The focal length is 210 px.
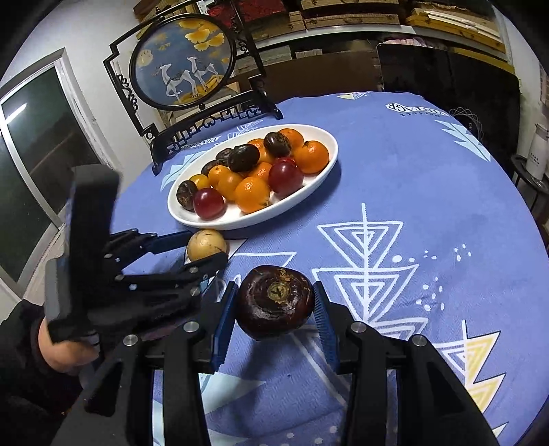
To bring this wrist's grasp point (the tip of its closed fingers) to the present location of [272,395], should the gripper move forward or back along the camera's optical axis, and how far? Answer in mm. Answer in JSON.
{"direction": "back", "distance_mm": 20}

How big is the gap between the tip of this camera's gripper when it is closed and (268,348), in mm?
52

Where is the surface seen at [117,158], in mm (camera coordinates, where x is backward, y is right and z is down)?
(-1088, -1099, -518)

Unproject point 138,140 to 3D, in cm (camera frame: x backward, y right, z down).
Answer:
(-121.0, -101.9, -68.9)

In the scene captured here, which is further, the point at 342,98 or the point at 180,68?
the point at 342,98

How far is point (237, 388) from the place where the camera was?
122 mm

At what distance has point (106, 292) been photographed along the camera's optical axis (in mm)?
98

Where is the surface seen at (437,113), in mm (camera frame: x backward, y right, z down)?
(-321, 373, -279)

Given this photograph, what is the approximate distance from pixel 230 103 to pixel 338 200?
1.583ft

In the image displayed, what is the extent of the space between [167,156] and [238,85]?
0.880 meters

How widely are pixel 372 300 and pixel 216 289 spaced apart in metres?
0.141

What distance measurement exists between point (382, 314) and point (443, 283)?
5.8 centimetres

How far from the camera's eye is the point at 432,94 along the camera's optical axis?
2.265 feet

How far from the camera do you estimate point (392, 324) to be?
12.1 centimetres

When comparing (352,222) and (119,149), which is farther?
(119,149)

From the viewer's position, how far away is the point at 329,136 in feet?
0.899

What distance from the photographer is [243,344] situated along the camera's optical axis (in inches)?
5.87

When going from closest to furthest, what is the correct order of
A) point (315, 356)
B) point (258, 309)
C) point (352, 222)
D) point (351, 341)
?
point (351, 341), point (258, 309), point (315, 356), point (352, 222)

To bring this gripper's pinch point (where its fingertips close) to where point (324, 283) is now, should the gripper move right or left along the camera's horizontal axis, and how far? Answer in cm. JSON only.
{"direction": "right", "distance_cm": 3.9}

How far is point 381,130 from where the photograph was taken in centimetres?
31.4

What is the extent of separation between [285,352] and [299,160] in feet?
0.691

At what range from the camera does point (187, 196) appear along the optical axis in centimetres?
26.0

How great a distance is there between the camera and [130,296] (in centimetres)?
10.8

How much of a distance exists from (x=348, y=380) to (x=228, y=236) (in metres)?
0.193

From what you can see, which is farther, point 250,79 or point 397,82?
point 397,82

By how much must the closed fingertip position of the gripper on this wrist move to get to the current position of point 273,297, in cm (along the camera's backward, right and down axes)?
(2.1, -0.3, -0.3)

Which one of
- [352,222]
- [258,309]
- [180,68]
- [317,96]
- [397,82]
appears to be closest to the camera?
[258,309]
